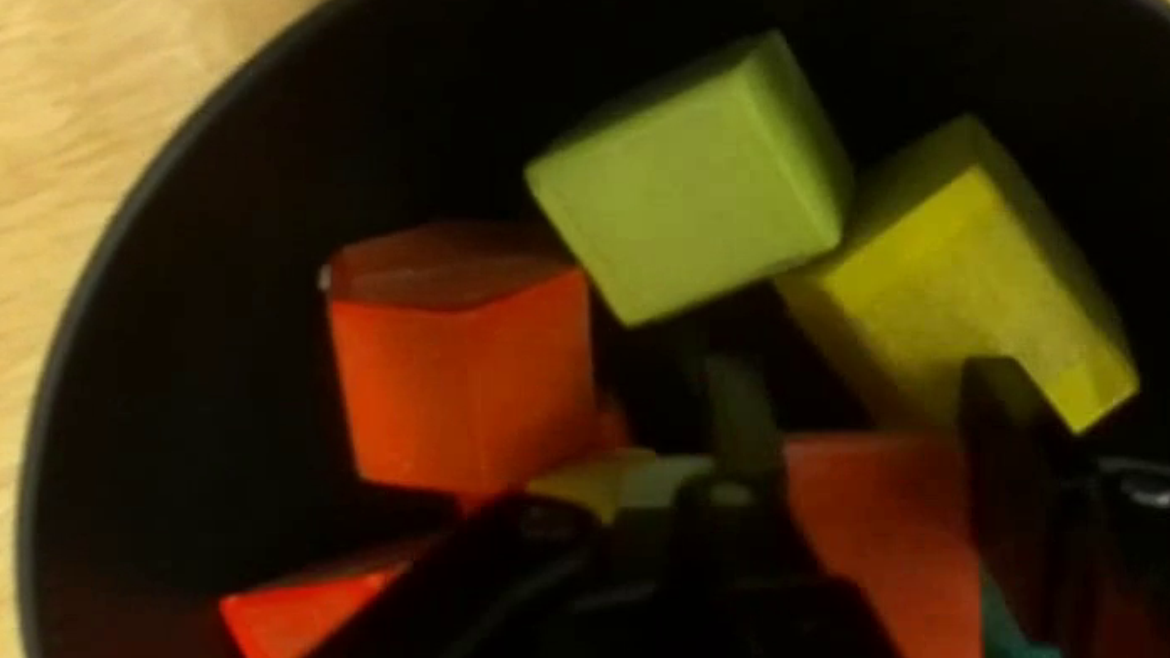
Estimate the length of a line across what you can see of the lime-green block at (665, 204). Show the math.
Actual span ≈ 3.8 cm
Opposite edges: (573, 251), (827, 123)
Span in the image = √((827 − 573)² + (251 − 123)²) = 284 px
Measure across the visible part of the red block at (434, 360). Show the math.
Actual span ≈ 3.5 cm
Opposite edges: (339, 369), (590, 347)
Span in the image = √((590 − 339)² + (369 − 347)²) = 252 px
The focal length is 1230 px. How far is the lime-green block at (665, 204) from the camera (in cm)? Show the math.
Distance from the camera = focal length × actual span ÷ span in the image = 1230 × 3.8 ÷ 284 = 16.5 cm
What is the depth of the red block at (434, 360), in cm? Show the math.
Distance from the camera = focal length × actual span ÷ span in the image = 1230 × 3.5 ÷ 252 = 17.1 cm
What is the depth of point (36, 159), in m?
0.196
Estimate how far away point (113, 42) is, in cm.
19.1
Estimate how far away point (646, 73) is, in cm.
16.9
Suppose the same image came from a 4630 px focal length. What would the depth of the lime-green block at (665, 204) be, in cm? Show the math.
Distance from the camera = focal length × actual span ÷ span in the image = 4630 × 3.8 ÷ 284 = 62.0 cm
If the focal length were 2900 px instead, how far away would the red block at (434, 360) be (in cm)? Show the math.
Distance from the camera = focal length × actual span ÷ span in the image = 2900 × 3.5 ÷ 252 = 40.3 cm
